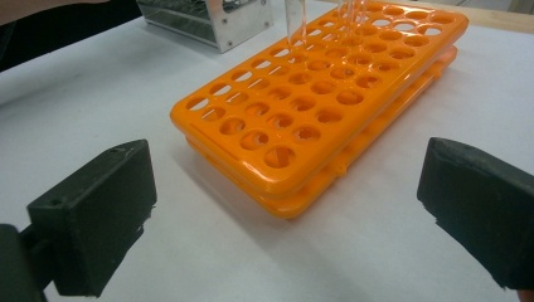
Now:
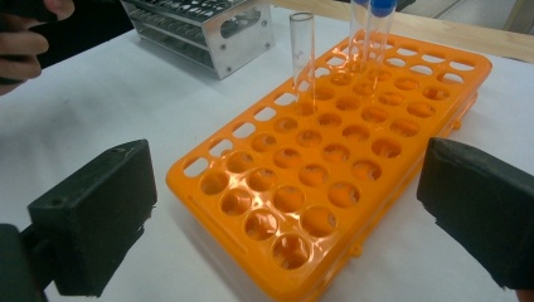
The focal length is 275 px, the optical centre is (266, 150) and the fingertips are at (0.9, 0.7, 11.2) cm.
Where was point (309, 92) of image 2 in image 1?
[301, 46]
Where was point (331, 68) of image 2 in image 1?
[323, 29]
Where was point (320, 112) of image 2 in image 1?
[311, 60]
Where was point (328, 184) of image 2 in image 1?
[315, 109]
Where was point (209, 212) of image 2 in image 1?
[208, 133]
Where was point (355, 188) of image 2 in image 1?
[339, 110]
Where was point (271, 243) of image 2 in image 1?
[263, 152]
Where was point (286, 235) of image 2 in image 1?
[276, 147]
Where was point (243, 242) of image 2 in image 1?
[237, 152]
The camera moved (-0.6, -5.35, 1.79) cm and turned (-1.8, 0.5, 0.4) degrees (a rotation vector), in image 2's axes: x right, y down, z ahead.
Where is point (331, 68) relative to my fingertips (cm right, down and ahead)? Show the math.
Same point in image 1: (323, 29)
Lens distortion: small
With the camera's turn undone = (323, 29) rotated by (1.8, -0.5, -0.4) degrees = (320, 18)
Disparity in y = 18 - 68 = -50 px
Pixels from centre = 18 - 150 = -132 px
Depth = (focal length · move down - pixels from centre · move ahead) / disparity = (275 · (-5.35) - (-132) · 1.79) / (-50) = (-1471.25 - (-236.28)) / (-50) = -1234.97 / (-50) = 24.7 cm
Right of the camera = (x - centre x) · depth / focal length = (331 - 266) · 24.7 / 275 = 5.8 cm
Down from the camera = (y - centre y) · depth / focal length = (68 - 150) · 24.7 / 275 = -7.4 cm
Offset = (right, down, depth) - fingertips = (5.8, -7.4, 24.7) - (0.9, 0.7, 11.2) = (4.9, -8.1, 13.5) cm
Is that point where the fingertips would close? no
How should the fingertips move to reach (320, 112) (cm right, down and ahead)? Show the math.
Same point in image 1: (311, 60)
Lens distortion: small
With the camera's turn undone = (311, 60) rotated by (1.8, -0.5, -0.4) degrees = (308, 50)
Disparity in y = 50 - 112 = -62 px
Pixels from centre = 50 - 150 = -100 px
Depth = (focal length · move down - pixels from centre · move ahead) / disparity = (275 · (-5.35) - (-100) · 1.79) / (-62) = (-1471.25 - (-179)) / (-62) = -1292.25 / (-62) = 20.8 cm
Right of the camera = (x - centre x) · depth / focal length = (320 - 266) · 20.8 / 275 = 4.1 cm
Down from the camera = (y - centre y) · depth / focal length = (112 - 150) · 20.8 / 275 = -2.9 cm
Offset = (right, down, depth) - fingertips = (4.1, -2.9, 20.8) - (0.9, 0.7, 11.2) = (3.2, -3.6, 9.6) cm
Is that point where the fingertips would close? no
